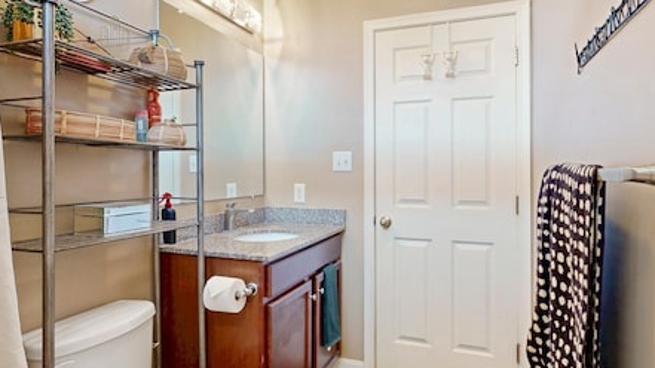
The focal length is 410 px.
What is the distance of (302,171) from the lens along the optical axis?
2.57 m

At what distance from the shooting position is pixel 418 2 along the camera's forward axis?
2.30m

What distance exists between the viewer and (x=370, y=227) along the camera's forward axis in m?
2.42

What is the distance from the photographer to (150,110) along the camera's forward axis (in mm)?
1646

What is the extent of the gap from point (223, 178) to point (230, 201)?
0.14 m

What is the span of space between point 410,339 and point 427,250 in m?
0.53

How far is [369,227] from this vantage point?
2.42 meters

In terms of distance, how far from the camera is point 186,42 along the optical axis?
1930 mm

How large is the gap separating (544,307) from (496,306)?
1.27 meters

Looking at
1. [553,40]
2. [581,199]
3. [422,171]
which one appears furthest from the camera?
[422,171]

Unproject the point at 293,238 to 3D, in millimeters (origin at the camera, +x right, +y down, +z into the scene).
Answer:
(-170, 269, 2060)

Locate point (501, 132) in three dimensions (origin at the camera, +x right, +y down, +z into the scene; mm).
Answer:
(926, -275, 2166)

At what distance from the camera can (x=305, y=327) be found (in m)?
2.00

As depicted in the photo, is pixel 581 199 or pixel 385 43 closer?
pixel 581 199

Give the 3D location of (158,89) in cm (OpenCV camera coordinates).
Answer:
(-70, -39, 169)

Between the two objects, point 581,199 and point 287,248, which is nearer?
point 581,199

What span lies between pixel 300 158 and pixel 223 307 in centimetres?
122

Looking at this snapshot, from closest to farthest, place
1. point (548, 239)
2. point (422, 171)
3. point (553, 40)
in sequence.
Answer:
point (548, 239) < point (553, 40) < point (422, 171)

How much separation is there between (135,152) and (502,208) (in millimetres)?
1806

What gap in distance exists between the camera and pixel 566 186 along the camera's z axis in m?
0.88

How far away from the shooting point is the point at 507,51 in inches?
84.1

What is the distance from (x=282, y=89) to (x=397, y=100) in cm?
74

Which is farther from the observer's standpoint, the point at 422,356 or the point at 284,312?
the point at 422,356
